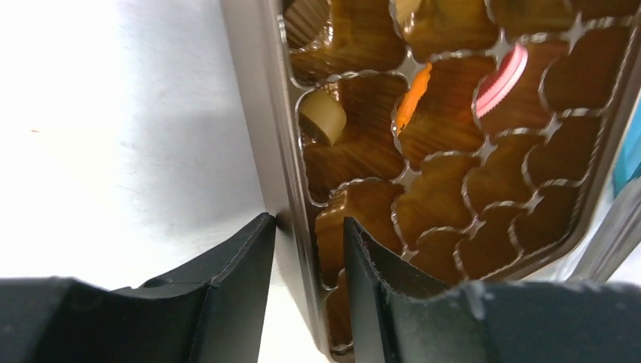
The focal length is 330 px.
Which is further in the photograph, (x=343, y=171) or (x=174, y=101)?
(x=343, y=171)

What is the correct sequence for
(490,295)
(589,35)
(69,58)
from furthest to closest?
1. (589,35)
2. (69,58)
3. (490,295)

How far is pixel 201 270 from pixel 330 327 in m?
0.08

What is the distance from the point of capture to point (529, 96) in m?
0.16

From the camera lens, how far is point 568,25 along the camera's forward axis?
14.3cm

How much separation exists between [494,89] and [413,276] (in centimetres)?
12.2

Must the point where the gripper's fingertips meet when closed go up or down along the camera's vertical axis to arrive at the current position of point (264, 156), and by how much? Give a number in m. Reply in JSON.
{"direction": "up", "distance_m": 0.029}

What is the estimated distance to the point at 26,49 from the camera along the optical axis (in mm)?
108

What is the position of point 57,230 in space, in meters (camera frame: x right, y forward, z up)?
(-0.109, 0.134, -0.019)

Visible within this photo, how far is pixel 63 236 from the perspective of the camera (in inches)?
5.37

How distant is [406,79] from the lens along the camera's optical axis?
0.457 ft

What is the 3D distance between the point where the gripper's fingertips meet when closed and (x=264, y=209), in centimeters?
3.1

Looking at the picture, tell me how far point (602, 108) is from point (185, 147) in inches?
7.62

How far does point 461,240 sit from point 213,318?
0.15m

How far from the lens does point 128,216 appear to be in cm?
14.4

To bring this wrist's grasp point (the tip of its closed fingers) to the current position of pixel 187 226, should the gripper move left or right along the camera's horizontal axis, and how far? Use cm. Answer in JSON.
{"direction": "left", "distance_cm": 5.8}

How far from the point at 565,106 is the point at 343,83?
111mm

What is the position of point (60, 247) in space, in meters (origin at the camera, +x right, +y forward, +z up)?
(-0.110, 0.138, -0.026)

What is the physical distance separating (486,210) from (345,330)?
0.330 ft

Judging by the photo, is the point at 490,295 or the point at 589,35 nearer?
the point at 490,295

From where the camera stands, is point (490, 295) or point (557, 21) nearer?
point (490, 295)

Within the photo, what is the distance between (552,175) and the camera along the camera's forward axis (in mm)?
174

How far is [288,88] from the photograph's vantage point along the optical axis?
99 millimetres

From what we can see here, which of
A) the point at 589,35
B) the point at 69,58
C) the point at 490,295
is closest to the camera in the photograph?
the point at 490,295

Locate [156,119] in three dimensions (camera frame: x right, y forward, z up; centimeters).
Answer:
(-6.6, 13.2, 2.7)

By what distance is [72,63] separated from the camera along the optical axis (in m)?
0.11

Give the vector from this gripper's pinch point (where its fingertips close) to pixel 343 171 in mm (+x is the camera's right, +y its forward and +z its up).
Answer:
(17, 3, 24)
